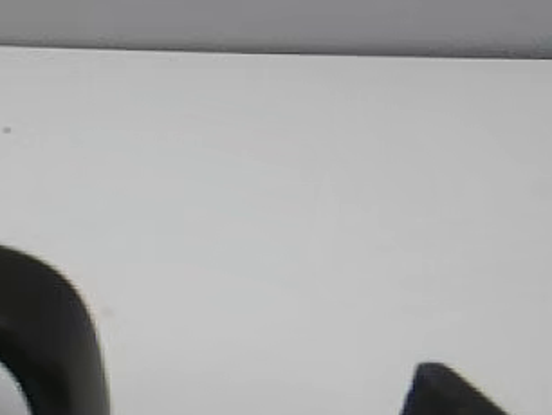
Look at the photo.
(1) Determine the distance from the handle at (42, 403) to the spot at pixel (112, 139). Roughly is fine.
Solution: They're about 7 in apart.
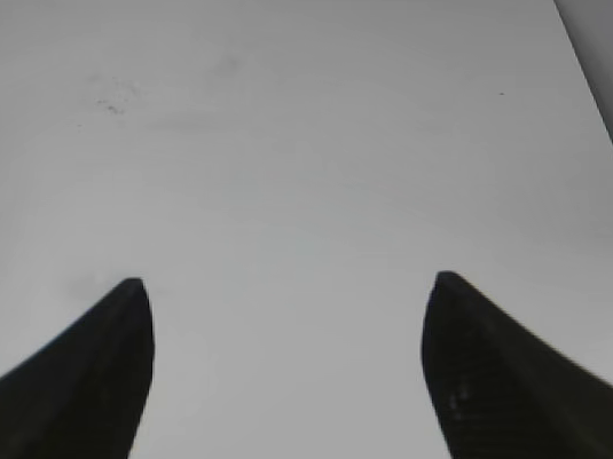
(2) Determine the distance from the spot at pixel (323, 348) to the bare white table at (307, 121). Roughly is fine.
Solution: They're about 7 in apart.
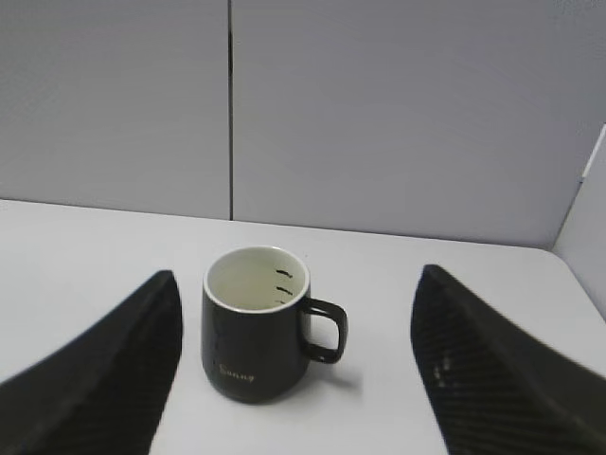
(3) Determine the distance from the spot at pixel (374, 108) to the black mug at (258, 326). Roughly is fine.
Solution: They're about 11 in apart.
